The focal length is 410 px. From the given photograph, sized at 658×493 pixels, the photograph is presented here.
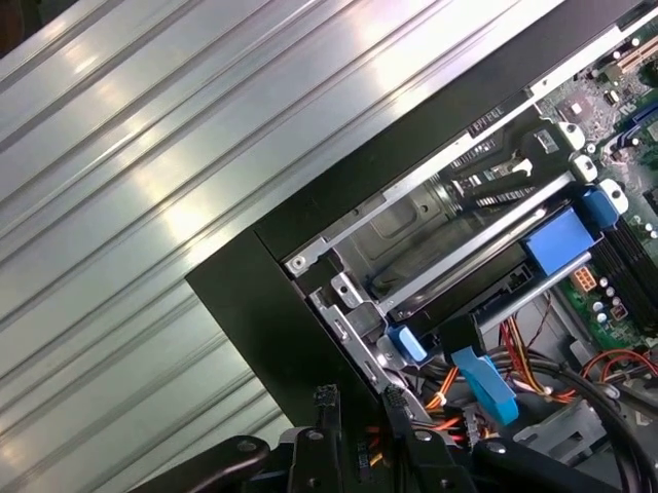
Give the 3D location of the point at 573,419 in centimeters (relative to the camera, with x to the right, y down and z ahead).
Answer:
(17.6, 12.1, 28.9)

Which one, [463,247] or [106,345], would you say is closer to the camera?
[463,247]

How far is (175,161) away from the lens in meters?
0.343

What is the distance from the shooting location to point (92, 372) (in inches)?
13.84

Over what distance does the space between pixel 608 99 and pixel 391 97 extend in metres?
0.174

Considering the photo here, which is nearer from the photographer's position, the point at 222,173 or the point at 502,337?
the point at 502,337

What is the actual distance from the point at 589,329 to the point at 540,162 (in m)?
0.204

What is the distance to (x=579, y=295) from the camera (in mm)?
330

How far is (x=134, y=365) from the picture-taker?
0.351 meters

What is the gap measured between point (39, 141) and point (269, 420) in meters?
0.310

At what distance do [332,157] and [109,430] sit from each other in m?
0.307

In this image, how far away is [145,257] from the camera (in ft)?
1.140

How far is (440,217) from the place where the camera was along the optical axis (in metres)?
0.341

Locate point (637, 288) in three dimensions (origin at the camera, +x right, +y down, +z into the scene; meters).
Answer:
(0.250, 0.030, 0.325)

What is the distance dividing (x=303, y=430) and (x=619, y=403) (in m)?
0.308

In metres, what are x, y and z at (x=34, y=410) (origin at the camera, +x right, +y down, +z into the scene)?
(-0.258, 0.140, 0.353)

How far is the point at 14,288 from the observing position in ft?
1.144

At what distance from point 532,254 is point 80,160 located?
1.152ft

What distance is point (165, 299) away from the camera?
1.145ft

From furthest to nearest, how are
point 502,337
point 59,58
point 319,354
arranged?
point 59,58 > point 502,337 > point 319,354

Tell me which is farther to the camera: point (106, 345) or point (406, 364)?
point (106, 345)

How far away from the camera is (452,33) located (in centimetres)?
33.9

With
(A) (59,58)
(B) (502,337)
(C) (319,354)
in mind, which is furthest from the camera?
(A) (59,58)
